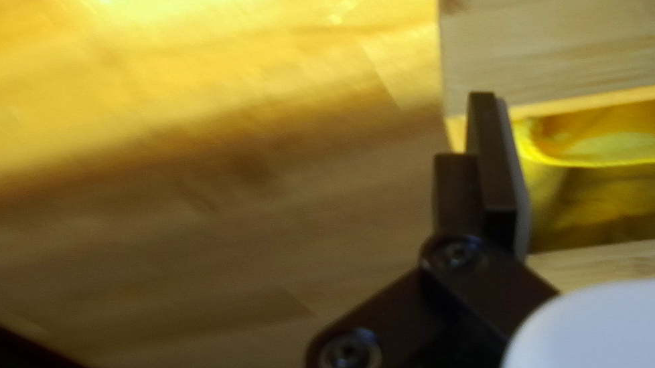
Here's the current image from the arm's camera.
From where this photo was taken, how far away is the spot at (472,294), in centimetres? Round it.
10

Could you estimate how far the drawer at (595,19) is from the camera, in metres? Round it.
0.20

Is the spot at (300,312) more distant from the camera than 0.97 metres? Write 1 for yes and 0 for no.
0

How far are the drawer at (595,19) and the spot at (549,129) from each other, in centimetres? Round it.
4

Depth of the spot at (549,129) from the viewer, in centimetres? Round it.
21

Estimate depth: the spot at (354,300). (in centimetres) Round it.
48

